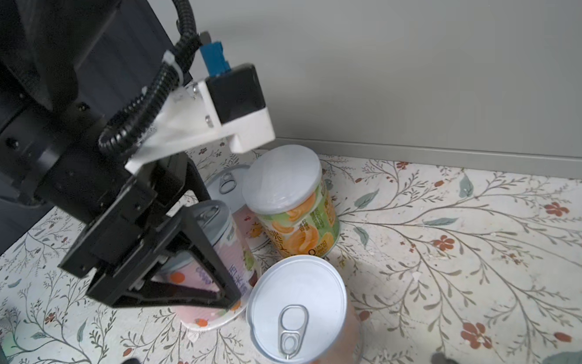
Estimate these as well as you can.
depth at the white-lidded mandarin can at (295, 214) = 25.0 cm.
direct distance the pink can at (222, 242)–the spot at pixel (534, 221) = 25.3 cm.
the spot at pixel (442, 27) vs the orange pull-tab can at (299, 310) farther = The spot at pixel (442, 27).
